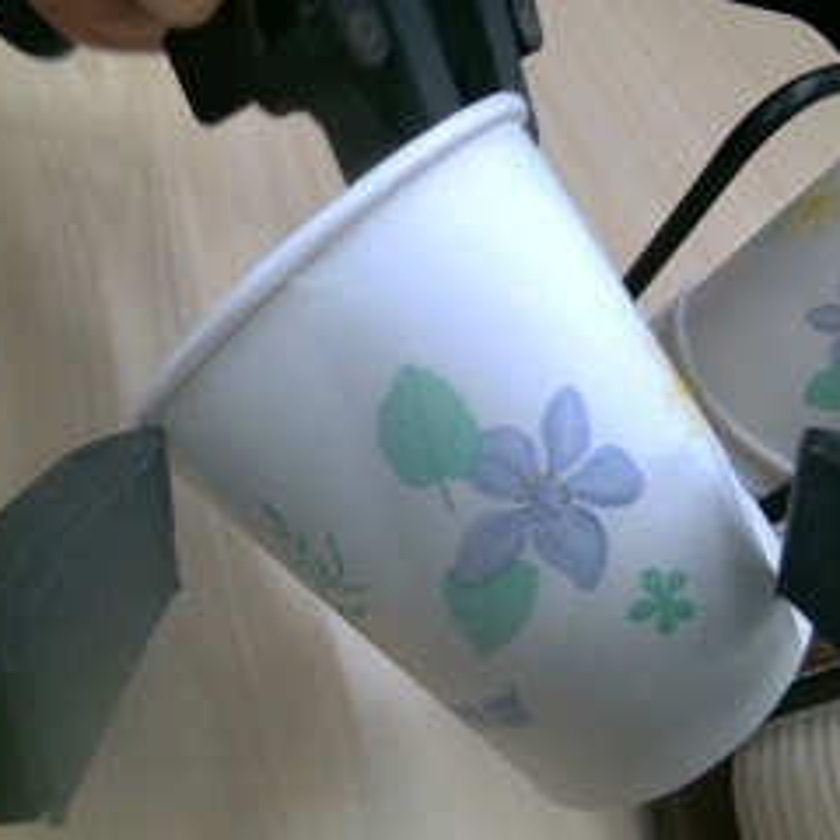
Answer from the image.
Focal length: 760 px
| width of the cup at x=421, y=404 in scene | 0.058 meters |
